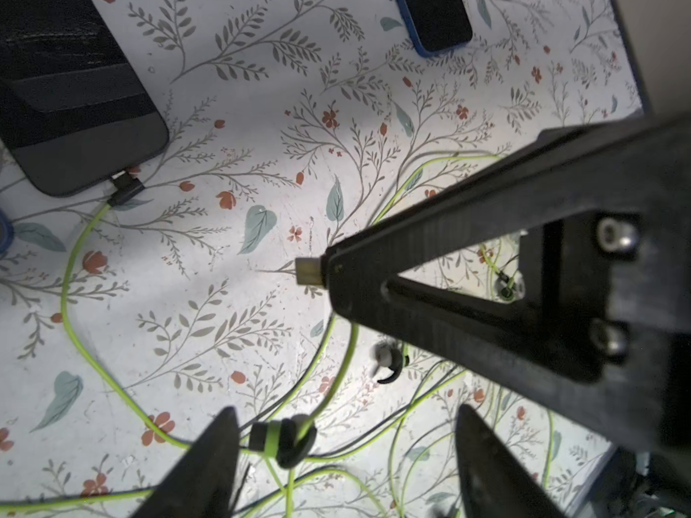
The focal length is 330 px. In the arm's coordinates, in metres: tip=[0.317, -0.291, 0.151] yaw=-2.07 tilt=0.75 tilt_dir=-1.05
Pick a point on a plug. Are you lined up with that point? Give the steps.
Plug: pixel (309, 273)
Spot straight below the gripper: (252, 347)
Offset right in the image ~ -0.012 m, ignoring height (the point only appears right of the landing spot because of the viewpoint)
Offset up in the image ~ 0.039 m
Image right, in the arm's axes = (cos(yaw), sin(yaw)) = (cos(-2.07), sin(-2.07)) = (-0.479, -0.878)
Image up, in the arm's axes = (-sin(yaw), cos(yaw)) = (0.878, -0.479)
Move = offset right * image right + offset up * image up = -0.012 * (-0.479, -0.878) + 0.039 * (0.878, -0.479) = (0.040, -0.008) m
Target = tip + move = (0.317, -0.291) + (0.040, -0.008) = (0.357, -0.299) m
Length of the move = sqrt(0.040**2 + (-0.008)**2) = 0.041 m
Lined up (within 0.02 m)? 0.041 >= 0.02, so no
